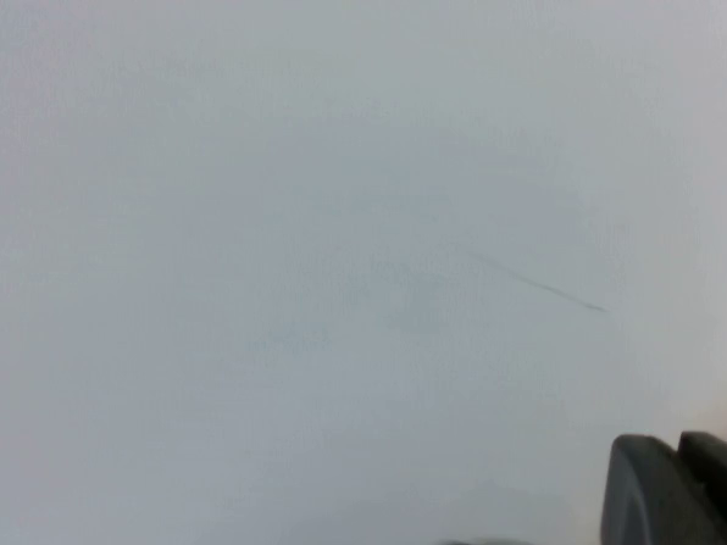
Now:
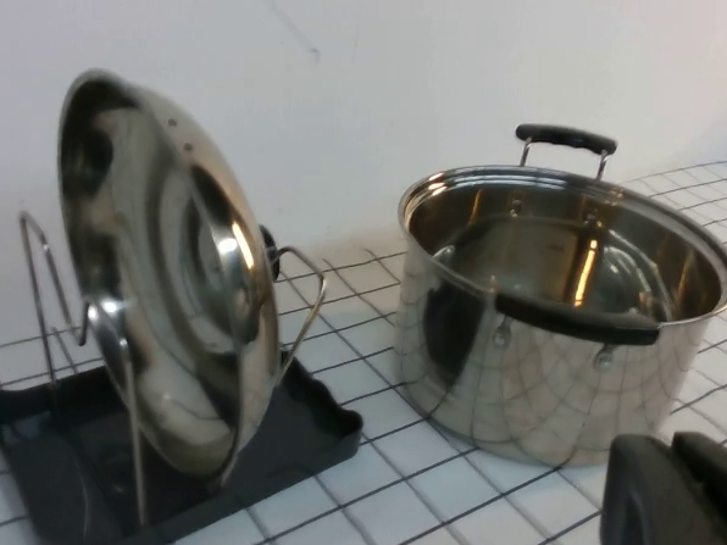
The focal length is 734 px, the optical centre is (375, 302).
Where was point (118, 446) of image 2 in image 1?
out of view
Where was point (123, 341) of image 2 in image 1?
out of view
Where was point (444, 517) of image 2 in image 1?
out of view
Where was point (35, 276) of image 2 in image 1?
out of view
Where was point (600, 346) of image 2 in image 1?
out of view
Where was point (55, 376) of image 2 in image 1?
out of view
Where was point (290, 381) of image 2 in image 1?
out of view
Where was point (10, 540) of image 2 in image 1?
out of view
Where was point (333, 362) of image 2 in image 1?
out of view
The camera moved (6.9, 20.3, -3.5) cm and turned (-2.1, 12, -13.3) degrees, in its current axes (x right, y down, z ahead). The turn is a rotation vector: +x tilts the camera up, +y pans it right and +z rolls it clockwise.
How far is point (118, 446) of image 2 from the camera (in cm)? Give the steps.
Match in image 1: out of view, so can't triangulate
Depth ≈ 52.3 cm
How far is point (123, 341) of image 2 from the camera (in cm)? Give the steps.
Match in image 1: out of view, so can't triangulate
Depth ≈ 48.0 cm
